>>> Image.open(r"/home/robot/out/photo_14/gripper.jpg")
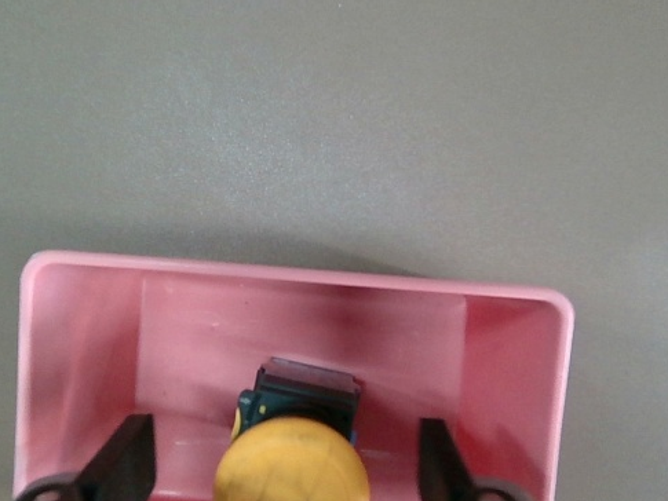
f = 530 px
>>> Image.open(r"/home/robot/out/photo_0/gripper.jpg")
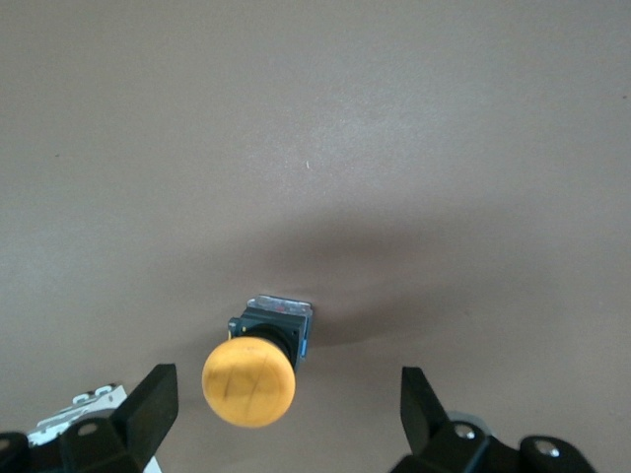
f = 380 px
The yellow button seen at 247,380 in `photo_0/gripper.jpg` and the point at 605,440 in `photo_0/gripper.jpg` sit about 21.8 cm from each other.
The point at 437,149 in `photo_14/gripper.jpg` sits 20.8 cm from the camera.
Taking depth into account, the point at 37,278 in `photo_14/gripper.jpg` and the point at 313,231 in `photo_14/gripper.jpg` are 10.1 cm apart.
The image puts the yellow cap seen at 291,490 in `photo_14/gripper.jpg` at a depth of 12.6 cm.
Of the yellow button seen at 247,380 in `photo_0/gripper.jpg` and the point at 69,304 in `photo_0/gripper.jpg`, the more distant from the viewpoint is the point at 69,304 in `photo_0/gripper.jpg`.
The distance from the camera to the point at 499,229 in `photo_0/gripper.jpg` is 21.4 cm.
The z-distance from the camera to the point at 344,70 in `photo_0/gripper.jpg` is 21.1 cm.
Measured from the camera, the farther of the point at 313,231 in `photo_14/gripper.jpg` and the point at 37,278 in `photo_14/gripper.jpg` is the point at 313,231 in `photo_14/gripper.jpg`.
